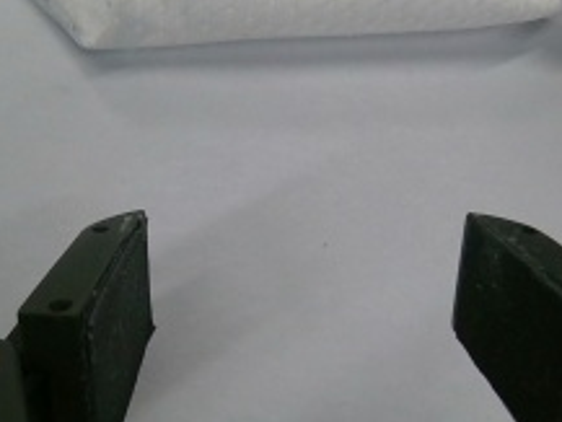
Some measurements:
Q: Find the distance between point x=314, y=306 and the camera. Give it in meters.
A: 0.146 meters.
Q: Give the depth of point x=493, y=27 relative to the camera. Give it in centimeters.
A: 21.9 centimeters.
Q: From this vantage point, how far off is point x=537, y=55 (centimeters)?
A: 22.1 centimeters.
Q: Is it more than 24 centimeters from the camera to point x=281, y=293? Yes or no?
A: No.
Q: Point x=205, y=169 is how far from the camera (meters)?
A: 0.152 meters.
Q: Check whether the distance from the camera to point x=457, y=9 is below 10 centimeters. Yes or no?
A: No.
